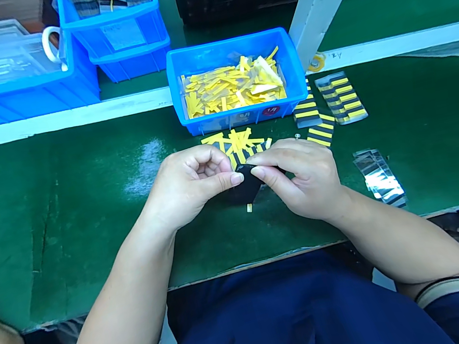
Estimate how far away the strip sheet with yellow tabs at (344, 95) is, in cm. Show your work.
Edges: (327, 75), (355, 122)
True size ~ 9.7 cm
Size in the image = sqrt((355 - 327)**2 + (122 - 75)**2) = 55 px
Focal length ~ 210 px
Distance from the camera = focal length * true size / size in the image = 210 * 9.7 / 55 = 37.0 cm
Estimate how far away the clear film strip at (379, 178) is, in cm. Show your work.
Edges: (361, 150), (397, 207)
True size ~ 11.0 cm
Size in the image = sqrt((397 - 361)**2 + (207 - 150)**2) = 67 px
Distance from the camera = focal length * true size / size in the image = 210 * 11.0 / 67 = 34.5 cm
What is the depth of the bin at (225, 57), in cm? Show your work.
Edges: (171, 97), (303, 68)
True size ~ 23.1 cm
Size in the image = sqrt((303 - 171)**2 + (97 - 68)**2) = 135 px
Distance from the camera = focal length * true size / size in the image = 210 * 23.1 / 135 = 35.9 cm
